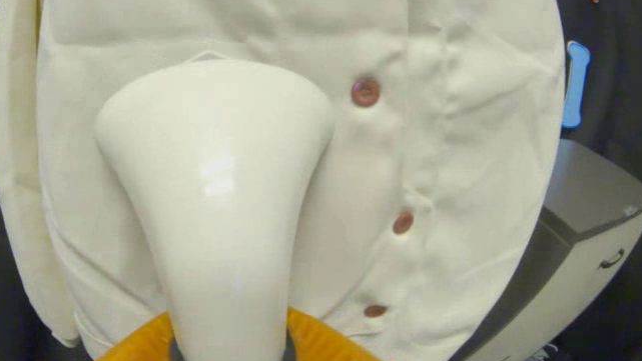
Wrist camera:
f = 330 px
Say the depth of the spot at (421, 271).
21.2 cm.
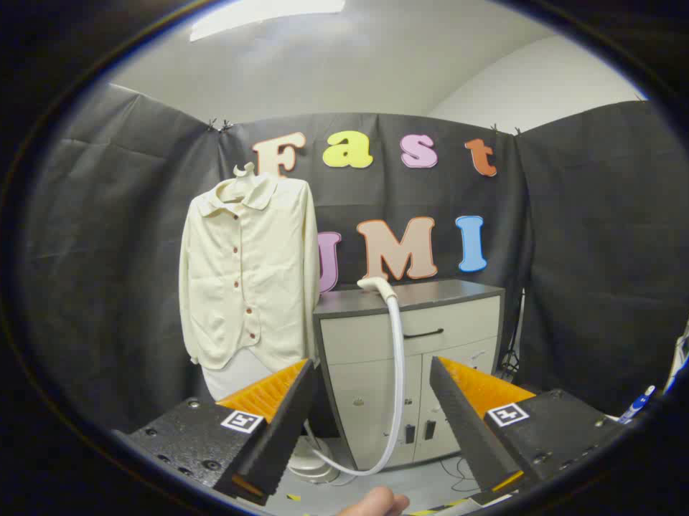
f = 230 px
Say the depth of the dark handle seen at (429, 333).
53.4 cm.
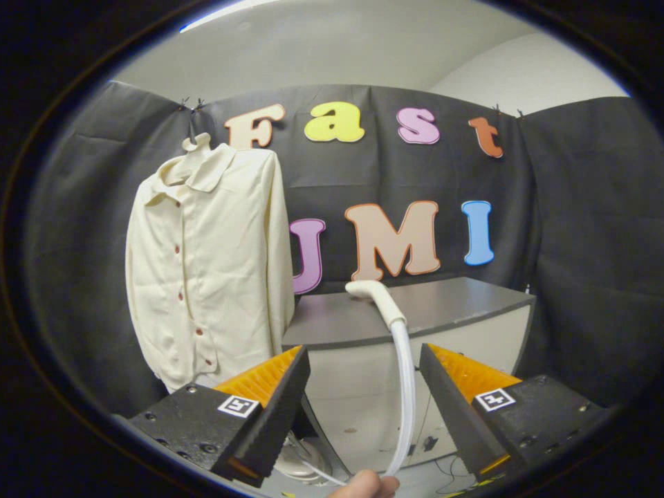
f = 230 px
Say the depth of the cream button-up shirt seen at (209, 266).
36.6 cm.
